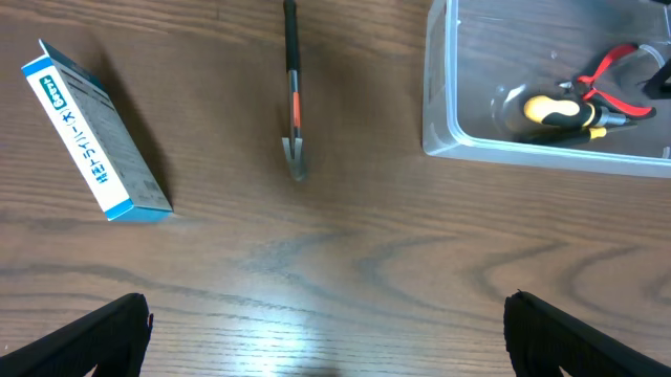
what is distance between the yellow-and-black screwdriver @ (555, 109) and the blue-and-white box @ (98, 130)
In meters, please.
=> 0.415 m
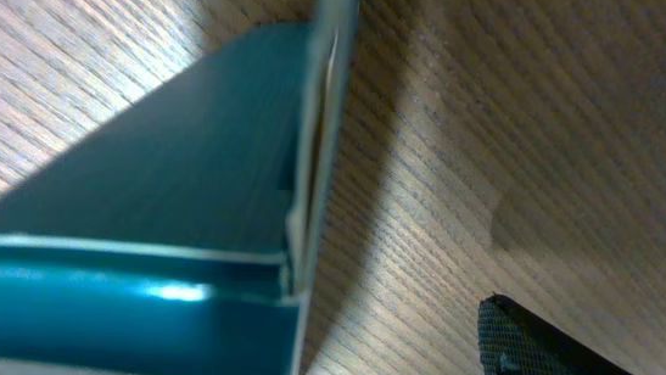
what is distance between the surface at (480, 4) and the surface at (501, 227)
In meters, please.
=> 0.060 m
